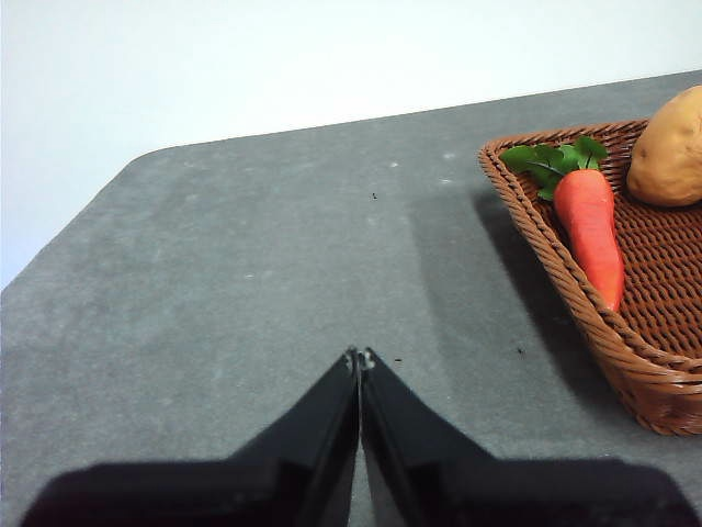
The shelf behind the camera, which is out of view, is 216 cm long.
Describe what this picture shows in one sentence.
A dark gripper reaches over a grey surface, with a brown woven basket on the right holding a red carrot-shaped item with green leaves and a rounded tan item.
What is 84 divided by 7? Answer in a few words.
12
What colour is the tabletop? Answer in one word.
Grey
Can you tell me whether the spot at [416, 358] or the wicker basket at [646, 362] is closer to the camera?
the wicker basket at [646, 362]
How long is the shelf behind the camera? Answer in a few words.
216 cm
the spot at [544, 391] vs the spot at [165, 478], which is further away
the spot at [544, 391]
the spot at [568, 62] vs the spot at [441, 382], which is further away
the spot at [568, 62]
